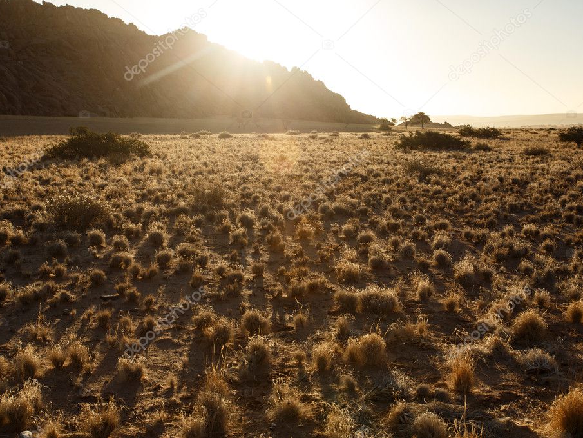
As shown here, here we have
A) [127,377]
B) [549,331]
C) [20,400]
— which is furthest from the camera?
[549,331]

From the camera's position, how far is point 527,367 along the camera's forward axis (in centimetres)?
663

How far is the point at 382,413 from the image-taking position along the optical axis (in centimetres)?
555

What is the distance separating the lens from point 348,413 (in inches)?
216

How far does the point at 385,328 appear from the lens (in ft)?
27.1

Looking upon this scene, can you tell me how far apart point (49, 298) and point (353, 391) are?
7.16 meters

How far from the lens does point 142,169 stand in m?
27.1

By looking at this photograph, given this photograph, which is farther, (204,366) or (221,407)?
(204,366)

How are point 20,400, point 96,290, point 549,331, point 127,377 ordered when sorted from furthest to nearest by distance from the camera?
point 96,290, point 549,331, point 127,377, point 20,400

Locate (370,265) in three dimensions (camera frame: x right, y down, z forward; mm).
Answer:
(2310, 1362, 11849)

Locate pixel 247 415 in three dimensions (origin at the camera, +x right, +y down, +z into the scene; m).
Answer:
(-0.62, 2.76, 5.70)

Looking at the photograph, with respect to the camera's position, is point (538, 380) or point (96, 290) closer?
point (538, 380)

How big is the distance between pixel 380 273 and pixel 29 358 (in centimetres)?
843

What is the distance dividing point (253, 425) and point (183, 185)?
17.7 meters

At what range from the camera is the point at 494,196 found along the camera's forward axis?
787 inches

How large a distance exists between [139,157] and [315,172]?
1436 centimetres

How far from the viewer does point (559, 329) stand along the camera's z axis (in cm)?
795

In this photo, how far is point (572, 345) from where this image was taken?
24.0ft

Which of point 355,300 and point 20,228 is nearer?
point 355,300

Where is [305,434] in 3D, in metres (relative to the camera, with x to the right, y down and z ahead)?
(0.18, 2.81, 5.27)

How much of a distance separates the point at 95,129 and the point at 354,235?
61711 millimetres

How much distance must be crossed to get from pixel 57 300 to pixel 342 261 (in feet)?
23.9

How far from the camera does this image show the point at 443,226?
1572 centimetres
